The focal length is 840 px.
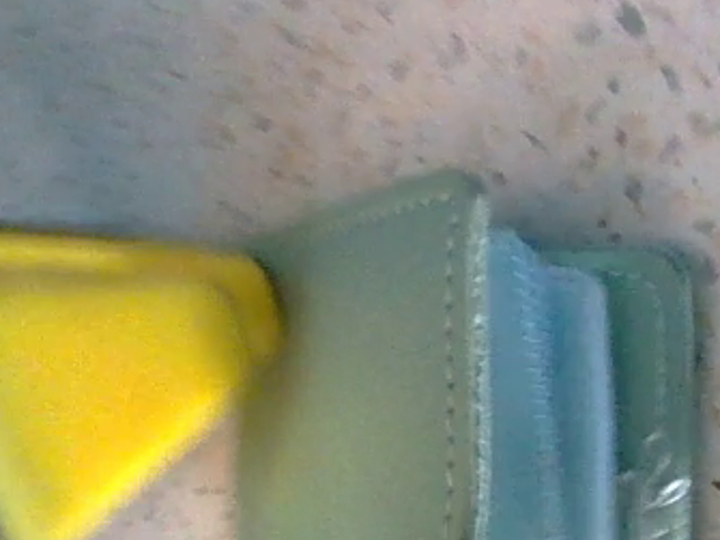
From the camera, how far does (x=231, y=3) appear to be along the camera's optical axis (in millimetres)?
155

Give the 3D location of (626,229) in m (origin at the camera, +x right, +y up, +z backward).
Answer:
(0.036, 0.006, -0.112)

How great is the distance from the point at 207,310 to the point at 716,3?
0.075m

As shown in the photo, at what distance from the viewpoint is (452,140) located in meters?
0.128

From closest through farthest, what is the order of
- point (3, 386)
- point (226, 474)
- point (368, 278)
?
point (3, 386), point (368, 278), point (226, 474)

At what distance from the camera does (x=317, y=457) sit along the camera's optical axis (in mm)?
131

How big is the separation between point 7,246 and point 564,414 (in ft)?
0.299

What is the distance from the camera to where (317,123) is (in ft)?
0.475

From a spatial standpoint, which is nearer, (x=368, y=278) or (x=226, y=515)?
(x=368, y=278)

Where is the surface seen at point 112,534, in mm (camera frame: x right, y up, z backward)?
(-56, -61, -193)

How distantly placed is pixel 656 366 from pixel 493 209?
34 millimetres

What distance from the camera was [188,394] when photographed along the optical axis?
0.356ft

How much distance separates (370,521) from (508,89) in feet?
0.212

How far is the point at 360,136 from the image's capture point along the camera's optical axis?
139 mm

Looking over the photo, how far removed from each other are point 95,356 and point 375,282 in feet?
0.128

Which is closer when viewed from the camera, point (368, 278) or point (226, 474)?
point (368, 278)

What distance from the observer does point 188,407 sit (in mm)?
108

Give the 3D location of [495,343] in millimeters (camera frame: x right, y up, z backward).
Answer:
(18, -10, -108)

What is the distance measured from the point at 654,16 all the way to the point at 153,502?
0.452 ft

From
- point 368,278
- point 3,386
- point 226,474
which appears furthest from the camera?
point 226,474

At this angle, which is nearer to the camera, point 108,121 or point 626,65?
point 626,65

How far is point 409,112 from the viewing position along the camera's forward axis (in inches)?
5.24

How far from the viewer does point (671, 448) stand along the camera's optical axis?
107mm
